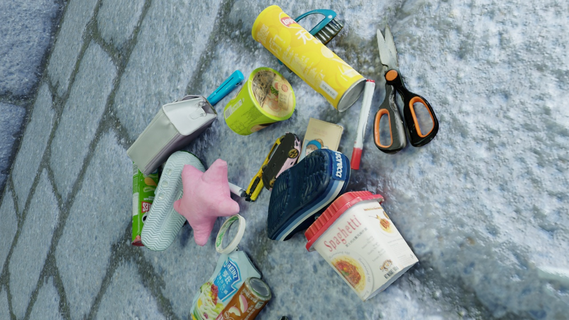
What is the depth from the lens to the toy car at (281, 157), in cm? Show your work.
Edges: (298, 136), (264, 186)
Physical span parallel to the image plane ≈ 11.4 cm
Apparent span = sqrt((298 - 264)^2 + (186 - 136)^2) = 60 px
Focal length ≈ 410 px
Depth = focal length * physical span / apparent span = 410 * 11.4 / 60 = 77.9 cm
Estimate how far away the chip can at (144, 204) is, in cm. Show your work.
Edges: (136, 165), (134, 245)
Physical span parallel to the image plane ≈ 21.7 cm
Apparent span = sqrt((136 - 134)^2 + (245 - 165)^2) = 80 px
Depth = focal length * physical span / apparent span = 410 * 21.7 / 80 = 111.2 cm
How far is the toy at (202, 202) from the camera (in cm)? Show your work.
Edges: (199, 170), (200, 246)
Physical span parallel to the image plane ≈ 16.3 cm
Apparent span = sqrt((200 - 199)^2 + (246 - 170)^2) = 76 px
Depth = focal length * physical span / apparent span = 410 * 16.3 / 76 = 87.9 cm
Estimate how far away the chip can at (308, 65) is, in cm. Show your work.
Edges: (258, 15), (357, 99)
Physical span parallel to the image plane ≈ 22.2 cm
Apparent span = sqrt((357 - 258)^2 + (99 - 15)^2) = 130 px
Depth = focal length * physical span / apparent span = 410 * 22.2 / 130 = 70.0 cm
